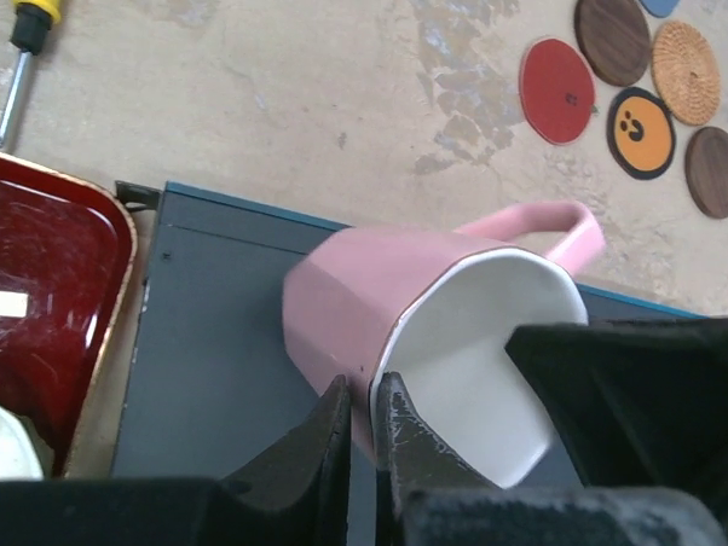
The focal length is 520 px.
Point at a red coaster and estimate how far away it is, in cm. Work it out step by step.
Position in the image: (555, 83)
Edges: (544, 40), (569, 141)
Size in pixels = √((569 − 544)² + (141 − 40)²) = 104 px
Physical size ≈ 8.2 cm
Depth = focal length × physical size ÷ size in pixels = 520 × 8.2 ÷ 104 = 41.0 cm
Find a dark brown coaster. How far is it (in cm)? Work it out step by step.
Position in the image: (716, 174)
Edges: (715, 127), (715, 218)
Size in pixels = 218 − 127 = 91 px
Physical size ≈ 9.0 cm
Depth = focal length × physical size ÷ size in pixels = 520 × 9.0 ÷ 91 = 51.4 cm
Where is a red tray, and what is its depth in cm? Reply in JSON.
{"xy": [36, 228], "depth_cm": 24.4}
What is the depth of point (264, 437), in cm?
25.1
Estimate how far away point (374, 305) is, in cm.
14.6
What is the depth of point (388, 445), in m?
0.092
